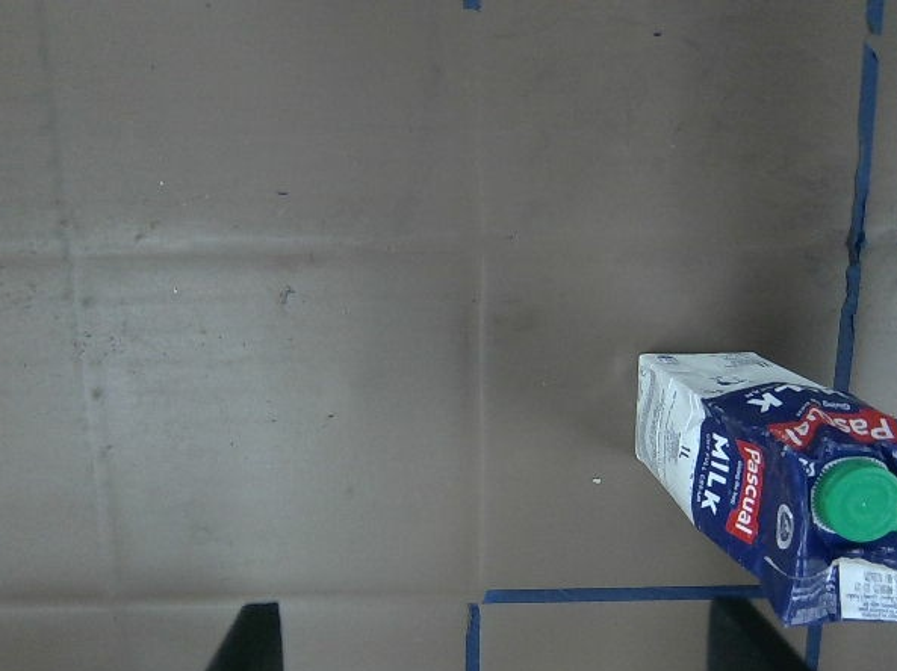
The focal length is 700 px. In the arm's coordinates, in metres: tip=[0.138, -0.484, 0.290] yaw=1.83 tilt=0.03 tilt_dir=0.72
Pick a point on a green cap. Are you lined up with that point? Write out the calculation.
Green cap: pixel (861, 502)
Spot straight below the gripper: (455, 397)
Error right in the picture ≈ 0.148 m
Error up in the picture ≈ -0.011 m
Picture right, in the arm's axes = (cos(yaw), sin(yaw)) = (cos(1.83), sin(1.83)) = (-0.256, 0.967)
Picture up, in the arm's axes = (-sin(yaw), cos(yaw)) = (-0.967, -0.256)
Move = error right × picture right + error up × picture up = 0.148 × (-0.256, 0.967) + (-0.011) × (-0.967, -0.256) = (-0.027, 0.146) m
Target = tip + move = (0.138, -0.484) + (-0.027, 0.146) = (0.111, -0.338) m
Length of the move = √((-0.027)² + 0.146²) = 0.148 m
Lined up (within 0.02 m)? 0.148 ≥ 0.02, so no
